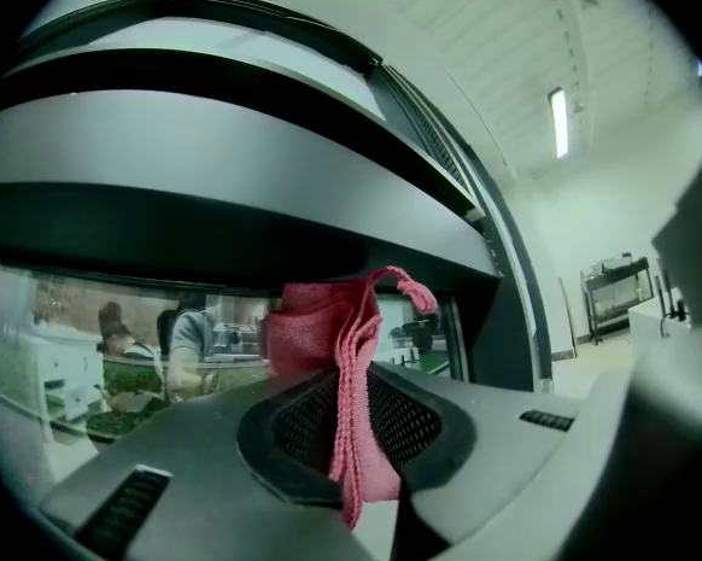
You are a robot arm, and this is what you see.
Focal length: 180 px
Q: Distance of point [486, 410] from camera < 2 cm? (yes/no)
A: no
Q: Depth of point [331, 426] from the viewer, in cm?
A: roughly 8.6 cm
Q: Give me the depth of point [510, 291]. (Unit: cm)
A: roughly 20.9 cm
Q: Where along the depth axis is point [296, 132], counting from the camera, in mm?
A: roughly 75 mm
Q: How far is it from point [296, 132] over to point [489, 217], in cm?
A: roughly 28.1 cm
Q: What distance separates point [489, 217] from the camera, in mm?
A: roughly 226 mm
